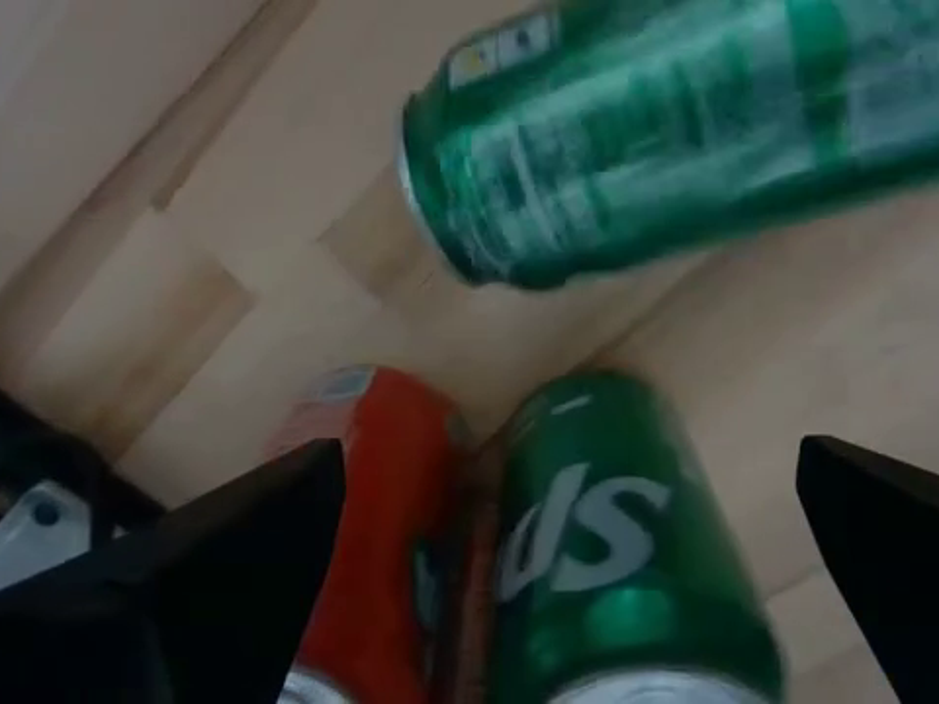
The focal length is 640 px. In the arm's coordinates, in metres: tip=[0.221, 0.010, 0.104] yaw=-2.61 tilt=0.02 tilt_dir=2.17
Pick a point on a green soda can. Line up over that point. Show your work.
Green soda can: pixel (630, 128)
Spot straight below the gripper: (537, 294)
Error right in the picture ≈ 0.014 m
Error up in the picture ≈ 0.054 m
Picture right, in the arm's axes = (cos(yaw), sin(yaw)) = (cos(-2.61), sin(-2.61)) = (-0.862, -0.507)
Picture up, in the arm's axes = (-sin(yaw), cos(yaw)) = (0.507, -0.862)
Move = error right · picture right + error up · picture up = 0.014 · (-0.862, -0.507) + 0.054 · (0.507, -0.862) = (0.015, -0.054) m
Goal = tip + move = (0.221, 0.010) + (0.015, -0.054) = (0.236, -0.044) m
Length of the move = √(0.015² + (-0.054)²) = 0.056 m
Lined up before moving (within 0.02 m)? 0.056 ≥ 0.02, so no
